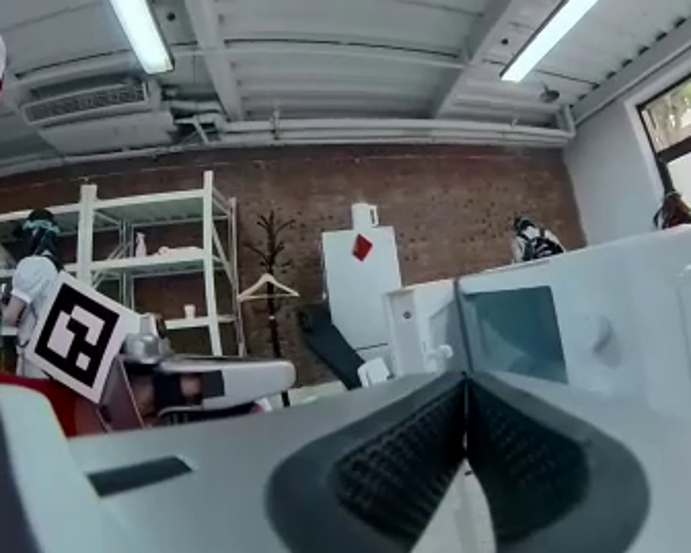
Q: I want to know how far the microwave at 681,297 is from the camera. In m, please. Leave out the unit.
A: 0.17
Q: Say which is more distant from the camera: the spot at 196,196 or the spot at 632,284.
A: spot at 196,196
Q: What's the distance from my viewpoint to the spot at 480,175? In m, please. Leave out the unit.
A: 2.89
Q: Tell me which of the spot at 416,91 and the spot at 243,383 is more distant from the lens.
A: spot at 416,91
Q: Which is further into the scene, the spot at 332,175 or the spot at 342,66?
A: spot at 332,175
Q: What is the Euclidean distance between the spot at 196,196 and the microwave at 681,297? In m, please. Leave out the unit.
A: 2.47
